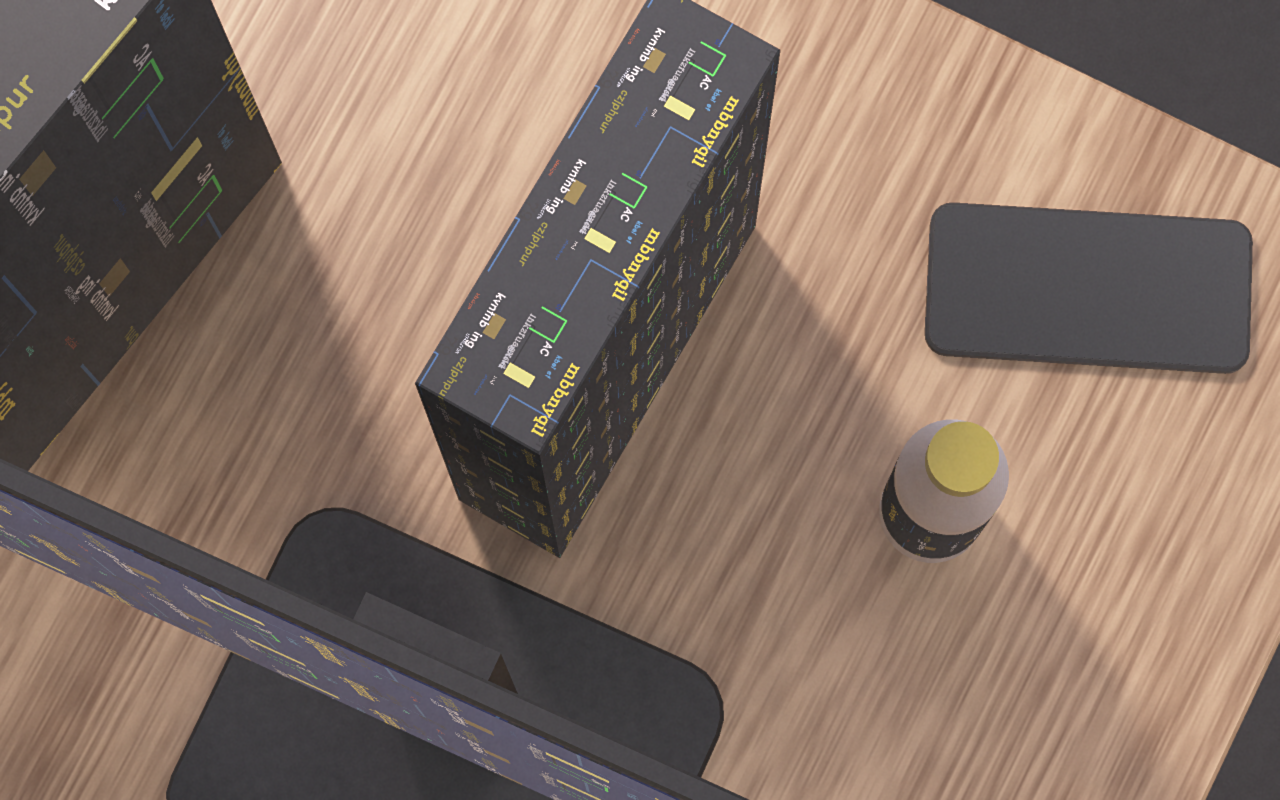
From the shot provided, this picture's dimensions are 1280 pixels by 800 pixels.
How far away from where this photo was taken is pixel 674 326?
4.407ft

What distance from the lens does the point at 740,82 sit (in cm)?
117.1

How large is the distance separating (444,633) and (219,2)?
1.502 ft

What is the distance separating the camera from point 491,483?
51.08 inches

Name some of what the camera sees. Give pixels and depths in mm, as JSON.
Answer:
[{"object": "phone", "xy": [1089, 288], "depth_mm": 1430}, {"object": "bottle", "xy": [943, 490], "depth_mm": 1281}]

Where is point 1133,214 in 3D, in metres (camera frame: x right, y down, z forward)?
(0.233, -0.087, 1.438)

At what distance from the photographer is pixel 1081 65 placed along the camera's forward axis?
7.531ft

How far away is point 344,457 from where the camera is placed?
4.669ft

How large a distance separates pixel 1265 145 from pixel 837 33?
902mm

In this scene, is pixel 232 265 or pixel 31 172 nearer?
pixel 31 172

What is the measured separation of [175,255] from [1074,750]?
47.0cm

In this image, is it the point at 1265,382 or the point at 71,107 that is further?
the point at 1265,382

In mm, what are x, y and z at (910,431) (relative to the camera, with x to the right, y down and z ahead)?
(126, 15, 1425)

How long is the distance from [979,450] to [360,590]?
12.03 inches

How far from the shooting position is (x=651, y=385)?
54.51 inches

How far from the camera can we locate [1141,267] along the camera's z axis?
1431 mm

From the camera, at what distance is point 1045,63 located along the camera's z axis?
1459mm
